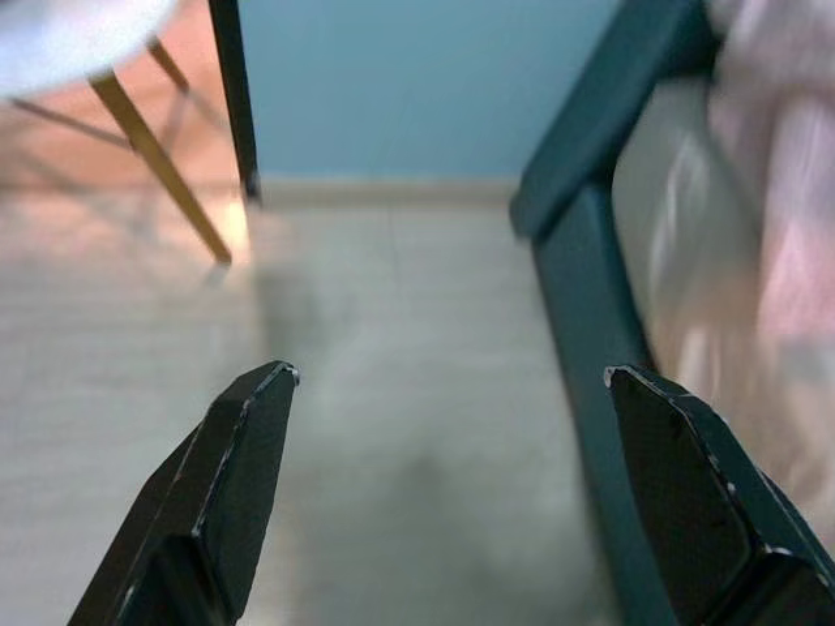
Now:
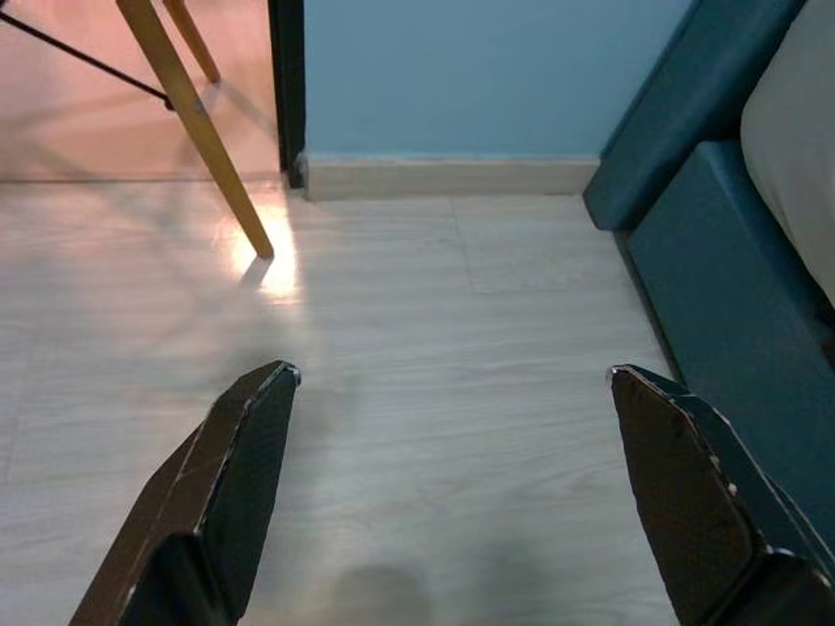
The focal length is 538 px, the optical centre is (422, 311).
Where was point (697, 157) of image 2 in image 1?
[581, 201]
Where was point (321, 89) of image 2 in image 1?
[269, 126]
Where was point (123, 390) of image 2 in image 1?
[103, 377]
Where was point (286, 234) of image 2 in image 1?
[243, 241]
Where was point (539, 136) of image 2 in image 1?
[465, 162]
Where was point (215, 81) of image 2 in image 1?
[185, 90]
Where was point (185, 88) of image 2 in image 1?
[149, 140]
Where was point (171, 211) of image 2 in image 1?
[145, 219]
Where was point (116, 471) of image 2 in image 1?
[99, 442]
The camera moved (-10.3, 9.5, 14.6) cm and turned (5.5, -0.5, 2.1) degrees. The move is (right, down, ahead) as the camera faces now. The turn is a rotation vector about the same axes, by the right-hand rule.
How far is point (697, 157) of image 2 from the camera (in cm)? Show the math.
Match in image 1: (581, 201)
Lens distortion: small
With the camera's turn undone = (581, 201) rotated by (-5.5, 0.5, -2.1) degrees = (580, 248)
Parallax in x = 580 - 697 = -117 px
Pixels from centre = 580 - 422 = 158 px
Depth = (focal length · move right - pixels from centre · move ahead) / parallax = (538 · (-10.3) - 158 · 14.6) / (-117) = (-5541.4 - 2306.8) / (-117) = -7848.2 / (-117) = 67.1 cm
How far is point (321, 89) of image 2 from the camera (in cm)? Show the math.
Match in image 1: (269, 126)
Lens distortion: small
With the camera's turn undone = (269, 126) rotated by (-5.5, 0.5, -2.1) degrees = (273, 188)
Parallax in y = 188 - 89 = 99 px
Pixels from centre = 188 - 311 = -123 px
Depth = (focal length · move down - pixels from centre · move ahead) / parallax = (538 · 9.5 - (-123) · 14.6) / 99 = (5111 - (-1795.8)) / 99 = 6906.8 / 99 = 69.8 cm
